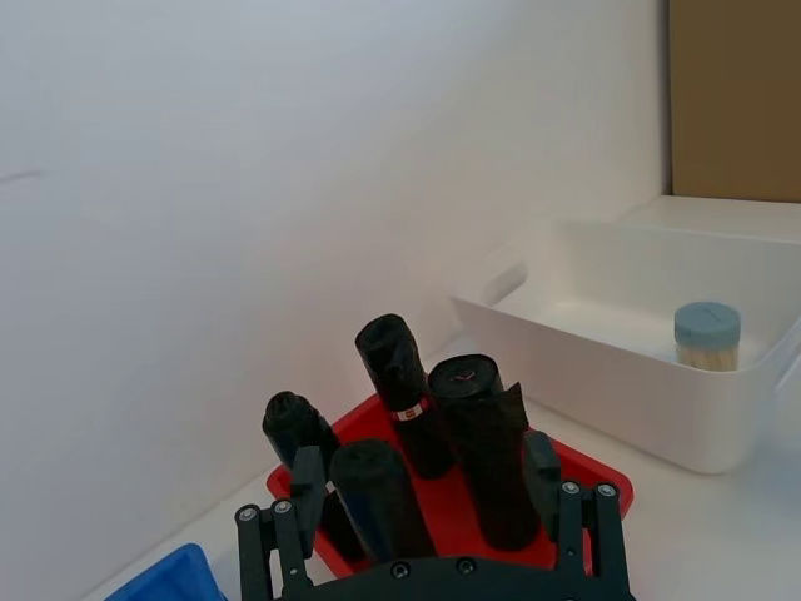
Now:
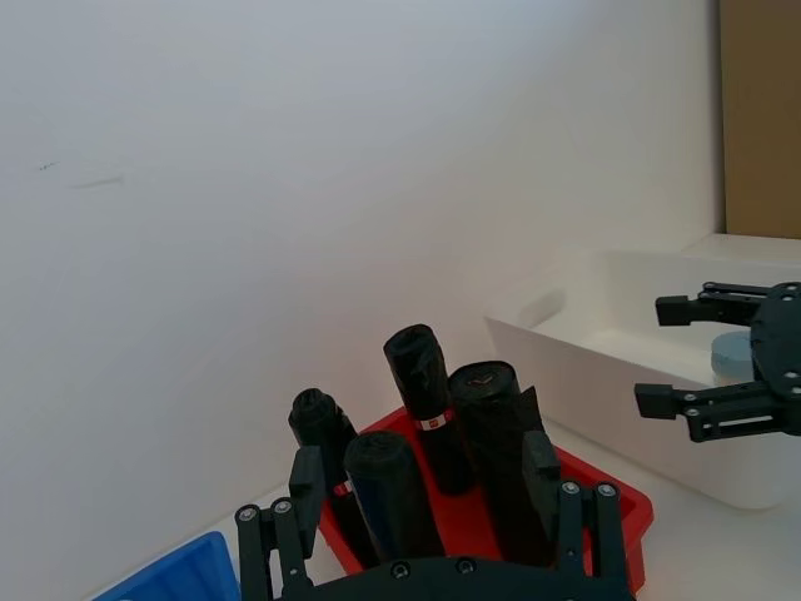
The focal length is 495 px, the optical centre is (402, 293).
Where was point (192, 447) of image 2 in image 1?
[155, 453]
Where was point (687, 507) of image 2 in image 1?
[655, 475]
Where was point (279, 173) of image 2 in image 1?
[227, 157]
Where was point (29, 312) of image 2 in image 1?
out of view
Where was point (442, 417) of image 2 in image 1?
[418, 407]
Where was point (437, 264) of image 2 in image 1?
[398, 244]
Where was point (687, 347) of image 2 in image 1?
[648, 314]
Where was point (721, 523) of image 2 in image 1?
[687, 488]
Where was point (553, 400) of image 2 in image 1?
[523, 376]
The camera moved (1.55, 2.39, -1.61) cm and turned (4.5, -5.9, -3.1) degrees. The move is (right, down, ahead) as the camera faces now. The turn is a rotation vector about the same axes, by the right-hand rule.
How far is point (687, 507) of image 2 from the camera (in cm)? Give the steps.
In image 1: (655, 475)
Lens distortion: small
Corrected for the turn = (655, 475) rotated by (-4.5, 5.9, 3.1) degrees = (721, 550)
Parallax in y = 550 - 507 = 43 px
Pixels from centre = 550 - 293 = 257 px
Depth = (focal length * move down - pixels from centre * move ahead) / parallax = (495 * 2.39 - 257 * (-1.61)) / 43 = (1183.05 - (-413.77)) / 43 = 1596.82 / 43 = 37.1 cm
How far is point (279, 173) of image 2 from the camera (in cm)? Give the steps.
In image 1: (227, 157)
Lens distortion: small
Corrected for the turn = (227, 157) rotated by (-4.5, 5.9, 3.1) degrees = (291, 194)
Parallax in y = 194 - 173 = 21 px
Pixels from centre = 194 - 293 = -99 px
Depth = (focal length * move down - pixels from centre * move ahead) / parallax = (495 * 2.39 - (-99) * (-1.61)) / 21 = (1183.05 - 159.39) / 21 = 1023.66 / 21 = 48.7 cm
